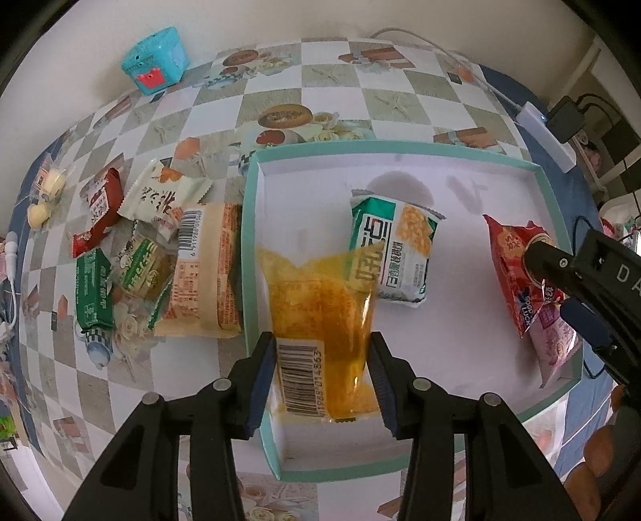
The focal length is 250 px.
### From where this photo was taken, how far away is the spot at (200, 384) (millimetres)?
Roughly 158 mm.

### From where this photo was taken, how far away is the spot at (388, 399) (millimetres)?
Roughly 76 mm.

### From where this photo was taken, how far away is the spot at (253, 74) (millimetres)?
Roughly 224 mm.

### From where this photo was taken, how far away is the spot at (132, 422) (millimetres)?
Roughly 50 mm.

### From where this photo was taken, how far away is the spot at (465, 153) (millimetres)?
Roughly 169 mm.

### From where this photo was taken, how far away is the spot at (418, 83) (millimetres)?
Roughly 218 mm.

